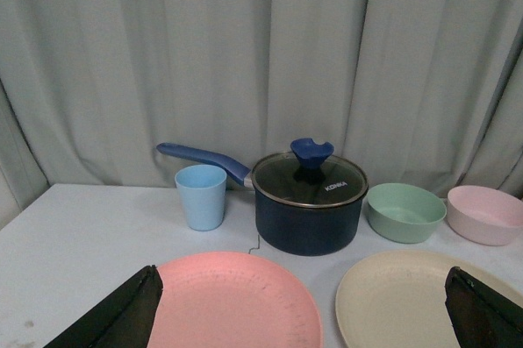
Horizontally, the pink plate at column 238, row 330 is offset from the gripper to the left.
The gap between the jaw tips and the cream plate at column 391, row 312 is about 35.5 centimetres.
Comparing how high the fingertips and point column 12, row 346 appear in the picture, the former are higher.
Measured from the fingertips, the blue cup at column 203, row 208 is 42.6 centimetres away.
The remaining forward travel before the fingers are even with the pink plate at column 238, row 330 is 18.3 centimetres.
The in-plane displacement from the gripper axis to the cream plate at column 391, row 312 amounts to 14.0 centimetres right and 25.2 centimetres down.
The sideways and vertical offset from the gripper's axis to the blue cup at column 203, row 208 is 9.8 centimetres left and 20.5 centimetres down.
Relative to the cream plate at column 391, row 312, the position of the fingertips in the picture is higher.
